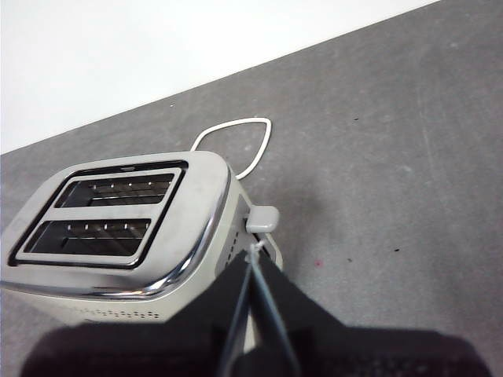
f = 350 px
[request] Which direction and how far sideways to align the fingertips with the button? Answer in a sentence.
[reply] To line the gripper up with the button, it needs to move 0.004 meters right.
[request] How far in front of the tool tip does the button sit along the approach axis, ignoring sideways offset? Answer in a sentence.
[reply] Ignoring sideways offset, the button is ahead of the fingertips along the tool axis by 0.175 meters.
